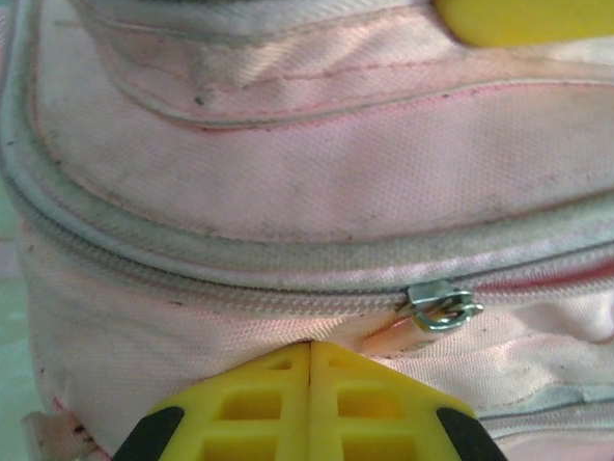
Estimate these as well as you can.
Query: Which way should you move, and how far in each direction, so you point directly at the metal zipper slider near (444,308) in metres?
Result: 0.024 to the right; 0.024 up
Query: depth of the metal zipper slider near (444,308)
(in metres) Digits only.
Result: 0.074
